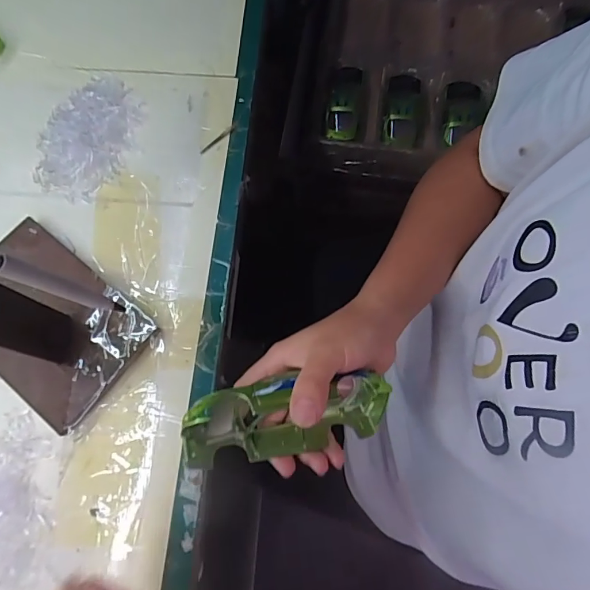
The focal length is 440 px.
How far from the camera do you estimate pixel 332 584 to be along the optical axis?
3.064 feet

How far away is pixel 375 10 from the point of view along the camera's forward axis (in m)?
0.680

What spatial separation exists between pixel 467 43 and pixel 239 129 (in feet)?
1.484

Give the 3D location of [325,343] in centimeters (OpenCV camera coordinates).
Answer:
(1.8, 3.0, 27.0)

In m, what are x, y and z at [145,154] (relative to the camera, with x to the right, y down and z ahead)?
(-0.131, -0.123, 0.386)

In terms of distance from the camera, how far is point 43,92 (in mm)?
406

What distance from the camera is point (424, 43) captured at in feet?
2.107

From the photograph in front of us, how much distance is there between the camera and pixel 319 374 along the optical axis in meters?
0.257

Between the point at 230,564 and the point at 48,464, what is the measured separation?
22.84 inches

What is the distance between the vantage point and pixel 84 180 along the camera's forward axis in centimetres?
37.8

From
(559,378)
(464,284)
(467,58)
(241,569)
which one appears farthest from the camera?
(241,569)

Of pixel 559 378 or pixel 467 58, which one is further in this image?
pixel 467 58

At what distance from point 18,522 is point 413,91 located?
647mm

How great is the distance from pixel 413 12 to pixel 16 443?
2.420ft

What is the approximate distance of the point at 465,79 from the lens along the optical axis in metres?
0.621

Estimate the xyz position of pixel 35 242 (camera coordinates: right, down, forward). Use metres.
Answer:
(-0.207, -0.042, 0.353)

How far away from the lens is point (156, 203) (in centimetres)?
37.4

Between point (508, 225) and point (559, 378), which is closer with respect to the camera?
point (559, 378)

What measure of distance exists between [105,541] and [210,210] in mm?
256

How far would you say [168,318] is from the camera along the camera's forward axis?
1.127 feet

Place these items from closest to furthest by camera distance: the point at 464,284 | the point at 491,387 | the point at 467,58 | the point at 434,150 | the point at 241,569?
1. the point at 491,387
2. the point at 464,284
3. the point at 434,150
4. the point at 467,58
5. the point at 241,569

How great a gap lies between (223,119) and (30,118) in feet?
0.578

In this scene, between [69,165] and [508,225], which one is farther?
[69,165]
